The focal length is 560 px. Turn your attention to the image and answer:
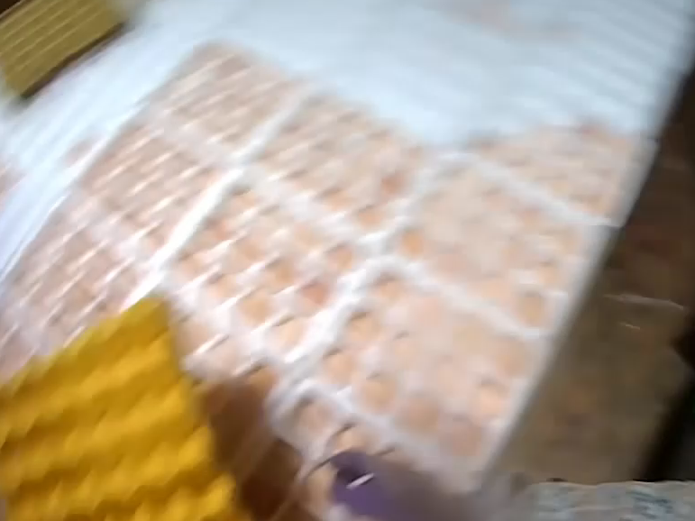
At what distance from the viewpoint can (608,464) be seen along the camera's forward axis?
4.279 feet

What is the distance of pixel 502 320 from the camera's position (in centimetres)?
65.9

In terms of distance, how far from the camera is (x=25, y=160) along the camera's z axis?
860 mm

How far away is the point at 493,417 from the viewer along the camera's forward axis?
0.617 m

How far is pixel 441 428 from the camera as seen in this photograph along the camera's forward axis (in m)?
0.621

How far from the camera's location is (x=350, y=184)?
765 mm

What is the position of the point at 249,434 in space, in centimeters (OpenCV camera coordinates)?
(-12.4, 20.7, 64.4)

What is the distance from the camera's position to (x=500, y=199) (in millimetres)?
728

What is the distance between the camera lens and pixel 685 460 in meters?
1.201

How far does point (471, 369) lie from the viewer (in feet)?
2.110

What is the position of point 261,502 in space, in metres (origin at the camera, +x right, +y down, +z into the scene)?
(-0.112, 0.282, 0.612)
